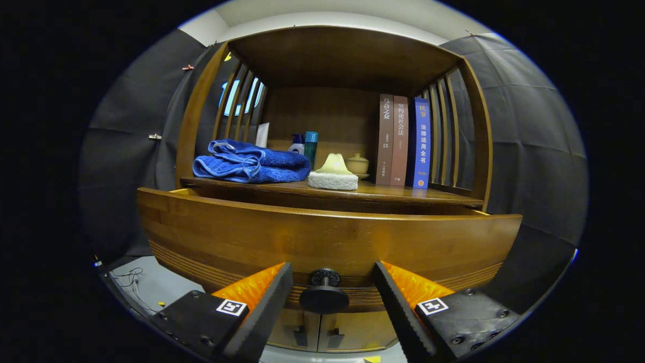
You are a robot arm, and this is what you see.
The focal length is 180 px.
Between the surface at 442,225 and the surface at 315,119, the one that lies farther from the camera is the surface at 315,119.
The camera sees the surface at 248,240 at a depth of 13.3cm.
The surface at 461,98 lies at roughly 67.1cm from the camera.
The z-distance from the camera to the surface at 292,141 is 56.4cm.
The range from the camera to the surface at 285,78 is 47.9cm.
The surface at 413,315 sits 5.3cm from the camera.
